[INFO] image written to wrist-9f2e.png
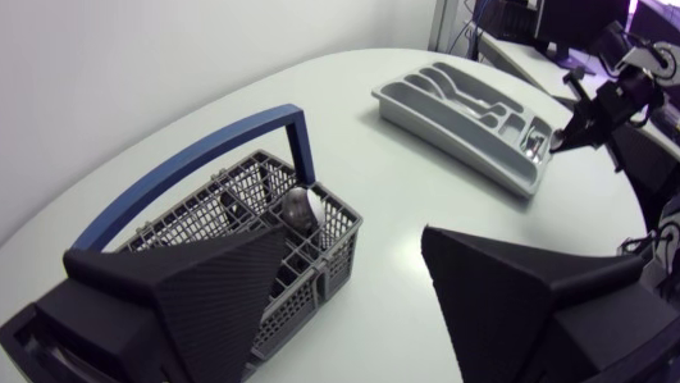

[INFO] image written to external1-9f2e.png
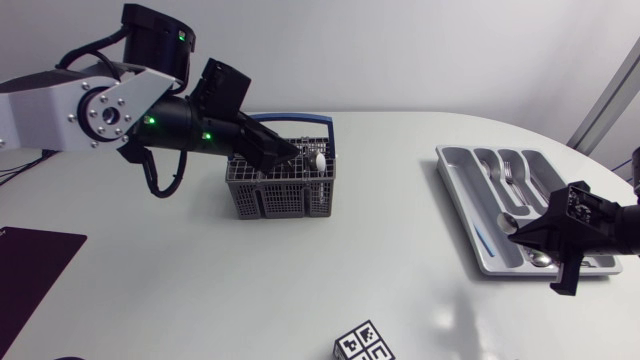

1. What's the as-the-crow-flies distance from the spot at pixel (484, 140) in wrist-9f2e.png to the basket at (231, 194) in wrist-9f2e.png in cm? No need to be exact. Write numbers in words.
Forty-five centimetres.
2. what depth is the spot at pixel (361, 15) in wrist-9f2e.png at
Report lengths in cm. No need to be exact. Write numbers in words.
Eighty-two centimetres.
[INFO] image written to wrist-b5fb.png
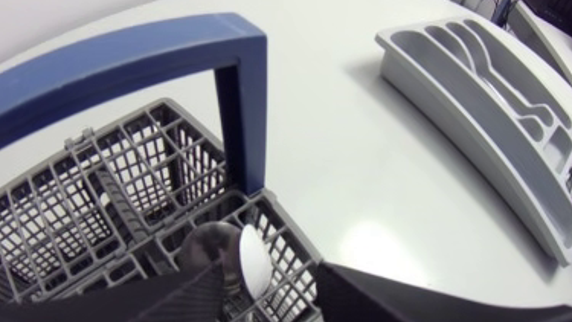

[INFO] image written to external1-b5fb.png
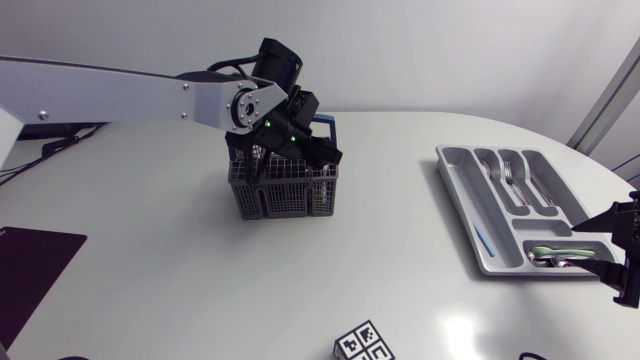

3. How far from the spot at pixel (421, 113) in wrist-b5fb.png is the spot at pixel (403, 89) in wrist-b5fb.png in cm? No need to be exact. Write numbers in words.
Four centimetres.
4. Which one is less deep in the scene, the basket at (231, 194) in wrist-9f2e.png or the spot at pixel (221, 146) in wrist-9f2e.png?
The spot at pixel (221, 146) in wrist-9f2e.png.
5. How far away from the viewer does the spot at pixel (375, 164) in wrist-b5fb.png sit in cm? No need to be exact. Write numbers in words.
Thirty-four centimetres.
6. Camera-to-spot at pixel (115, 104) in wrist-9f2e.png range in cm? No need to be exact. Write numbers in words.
Forty-four centimetres.
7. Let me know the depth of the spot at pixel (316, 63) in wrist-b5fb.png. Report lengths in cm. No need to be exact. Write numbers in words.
Forty-three centimetres.
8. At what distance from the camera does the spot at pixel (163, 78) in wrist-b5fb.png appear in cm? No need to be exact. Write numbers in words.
Eight centimetres.
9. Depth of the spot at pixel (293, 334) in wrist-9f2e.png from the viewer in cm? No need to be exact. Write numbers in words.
Twenty-nine centimetres.
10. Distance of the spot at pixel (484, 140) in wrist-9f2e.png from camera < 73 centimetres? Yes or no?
Yes.
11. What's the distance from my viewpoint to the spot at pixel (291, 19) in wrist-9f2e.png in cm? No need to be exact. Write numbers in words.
Sixty-five centimetres.
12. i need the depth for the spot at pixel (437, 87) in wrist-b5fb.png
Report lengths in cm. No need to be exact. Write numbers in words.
Thirty-six centimetres.
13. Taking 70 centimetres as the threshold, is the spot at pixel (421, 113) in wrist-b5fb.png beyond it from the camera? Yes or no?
No.
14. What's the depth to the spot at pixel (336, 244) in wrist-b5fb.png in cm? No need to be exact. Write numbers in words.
Twenty-eight centimetres.
